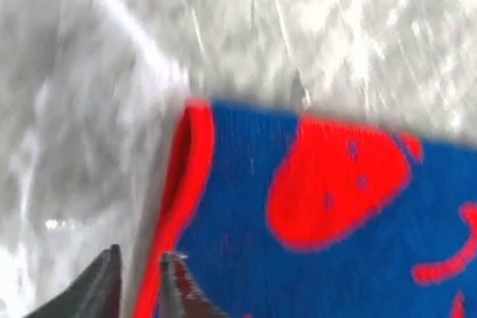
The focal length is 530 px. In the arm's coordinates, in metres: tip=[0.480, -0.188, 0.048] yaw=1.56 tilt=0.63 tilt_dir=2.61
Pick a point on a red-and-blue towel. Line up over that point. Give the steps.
Red-and-blue towel: pixel (353, 243)
Going straight down, the gripper lands at: (114, 224)
Gap right in the picture ≈ 0.096 m
Gap up in the picture ≈ -0.019 m
Picture right, in the arm's axes = (cos(yaw), sin(yaw)) = (cos(1.56), sin(1.56)) = (0.011, 1.000)
Picture up, in the arm's axes = (-sin(yaw), cos(yaw)) = (-1.000, 0.011)
Move = gap right × picture right + gap up × picture up = 0.096 × (0.011, 1.000) + (-0.019) × (-1.000, 0.011) = (0.020, 0.096) m
Goal = tip + move = (0.480, -0.188) + (0.020, 0.096) = (0.500, -0.092) m
Distance to move = √(0.020² + 0.096²) = 0.098 m
Already lined up (within 0.02 m)? 0.098 ≥ 0.02, so no
